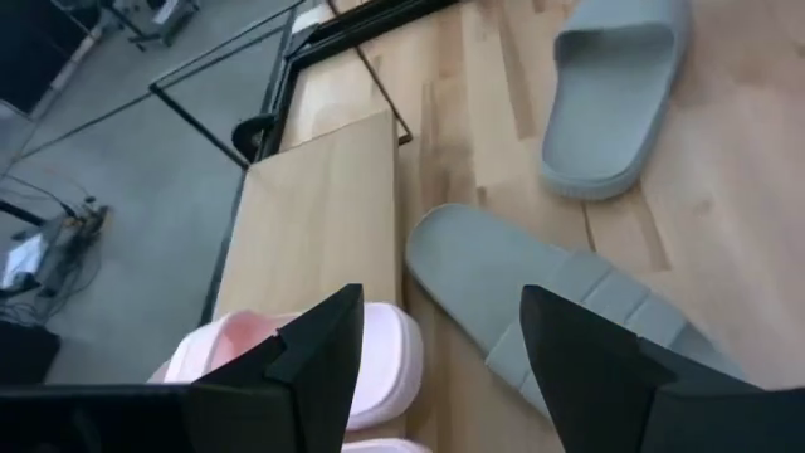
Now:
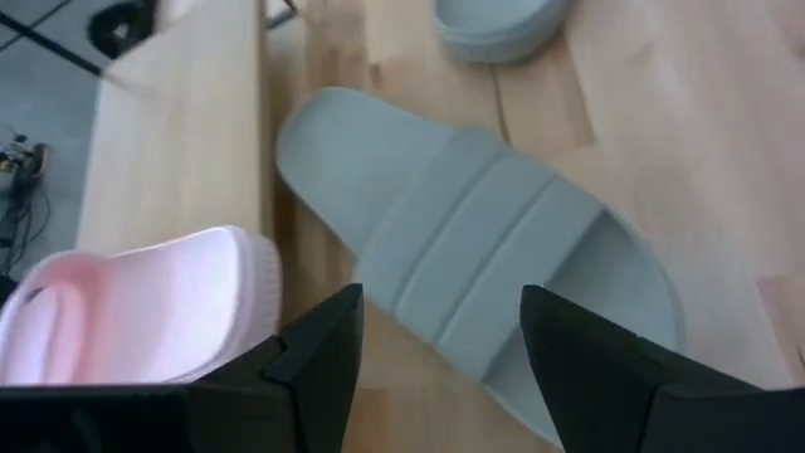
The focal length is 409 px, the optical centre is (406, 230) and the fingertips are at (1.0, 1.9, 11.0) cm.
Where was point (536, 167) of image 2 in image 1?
[634, 284]
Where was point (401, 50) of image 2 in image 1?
[505, 180]
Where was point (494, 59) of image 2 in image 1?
[588, 197]
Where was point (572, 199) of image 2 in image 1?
[664, 311]
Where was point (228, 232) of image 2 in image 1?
[390, 308]
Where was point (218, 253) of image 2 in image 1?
[383, 325]
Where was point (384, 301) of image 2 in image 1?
[514, 381]
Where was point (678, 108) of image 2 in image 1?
[735, 249]
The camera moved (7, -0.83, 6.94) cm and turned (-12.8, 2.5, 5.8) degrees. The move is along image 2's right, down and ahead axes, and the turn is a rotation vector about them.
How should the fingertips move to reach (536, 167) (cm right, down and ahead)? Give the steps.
In image 1: (634, 284)
Lens distortion: small
Without the rotation = (634, 284) rotated by (12.8, -2.5, -5.8) degrees = (611, 170)
Disparity in x = 611 − 536 = 75 px
Pixels from centre = 611 − 406 = 205 px
Depth = (focal length × move right − pixels from centre × move ahead) ÷ disparity = (409 × 7 − 205 × 6.94) ÷ 75 = (2863 − 1422.7) ÷ 75 = 1440.3 ÷ 75 = 19.2 cm
Right of the camera = (x − centre x) × depth ÷ focal length = (536 − 406) × 19.2 ÷ 409 = 6.1 cm
Down from the camera = (y − centre y) × depth ÷ focal length = (167 − 230) × 19.2 ÷ 409 = -3.0 cm
From the fingertips = (right, down, depth) − fingertips = (6.1, -3.0, 19.2) − (1.0, 1.9, 11.0) = (5.1, -4.9, 8.2) cm
Between the fingers? no
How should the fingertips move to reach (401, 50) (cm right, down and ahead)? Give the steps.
In image 1: (505, 180)
Lens distortion: small
Without the rotation = (505, 180) rotated by (12.8, -2.5, -5.8) degrees = (481, 75)
Disparity in x = 481 − 401 = 80 px
Pixels from centre = 481 − 406 = 75 px
Depth = (focal length × move right − pixels from centre × move ahead) ÷ disparity = (409 × 7 − 75 × 6.94) ÷ 80 = (2863 − 520.5) ÷ 80 = 2342.5 ÷ 80 = 29.3 cm
Right of the camera = (x − centre x) × depth ÷ focal length = (401 − 406) × 29.3 ÷ 409 = -0.4 cm
Down from the camera = (y − centre y) × depth ÷ focal length = (50 − 230) × 29.3 ÷ 409 = -12.9 cm
From the fingertips = (right, down, depth) − fingertips = (-0.4, -12.9, 29.3) − (1.0, 1.9, 11.0) = (-1.4, -14.8, 18.3) cm
Between the fingers? no
